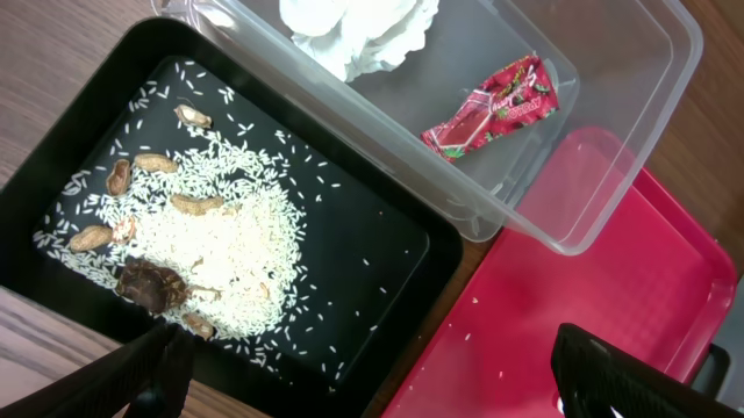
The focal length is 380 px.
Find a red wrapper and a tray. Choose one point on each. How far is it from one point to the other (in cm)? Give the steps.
Red wrapper: at (513, 100), depth ≈ 31.9 cm
Tray: at (644, 289), depth ≈ 40.0 cm
Difference in the image plane ≈ 24.8 cm
Depth difference = 40.0 − 31.9 = 8.1 cm
Distance = √(difference in the image plane² + depth difference²) = √(24.8² + 8.1²) = 26.1 cm
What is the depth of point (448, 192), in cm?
31.3
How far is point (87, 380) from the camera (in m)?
0.065
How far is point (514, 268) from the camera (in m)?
0.353
